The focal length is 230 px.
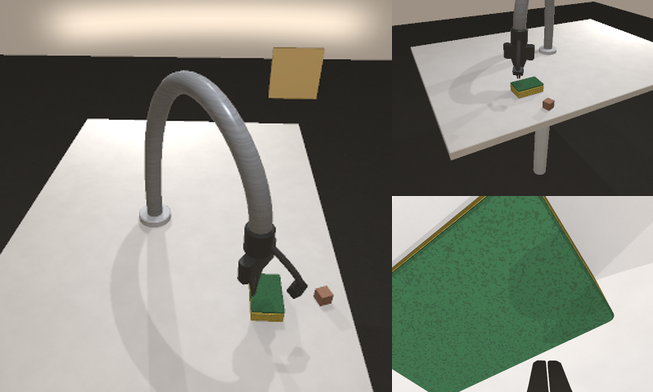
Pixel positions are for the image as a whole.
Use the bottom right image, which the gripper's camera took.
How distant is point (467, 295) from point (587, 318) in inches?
2.02

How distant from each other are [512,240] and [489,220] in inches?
0.39

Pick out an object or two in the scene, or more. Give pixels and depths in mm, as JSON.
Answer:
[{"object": "sponge", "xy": [490, 294], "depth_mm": 90}]

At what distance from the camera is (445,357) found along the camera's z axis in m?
0.111

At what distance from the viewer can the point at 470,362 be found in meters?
0.113

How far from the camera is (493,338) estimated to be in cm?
10.3

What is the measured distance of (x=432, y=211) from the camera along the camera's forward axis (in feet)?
0.347

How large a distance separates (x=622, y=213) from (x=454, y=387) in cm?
12.5

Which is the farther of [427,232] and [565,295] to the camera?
[427,232]

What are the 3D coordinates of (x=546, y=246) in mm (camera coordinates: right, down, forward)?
(8, -16, 79)

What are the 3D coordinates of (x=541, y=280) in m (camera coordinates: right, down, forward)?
(0.007, -0.005, 0.086)

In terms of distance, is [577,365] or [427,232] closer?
[427,232]

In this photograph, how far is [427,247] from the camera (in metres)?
0.079

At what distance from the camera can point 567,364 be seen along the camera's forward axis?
166 millimetres

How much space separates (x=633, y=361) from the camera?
16.5 cm

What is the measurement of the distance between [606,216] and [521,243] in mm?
53

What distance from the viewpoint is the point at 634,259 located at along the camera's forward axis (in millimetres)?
120

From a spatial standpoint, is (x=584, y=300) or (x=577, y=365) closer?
(x=584, y=300)
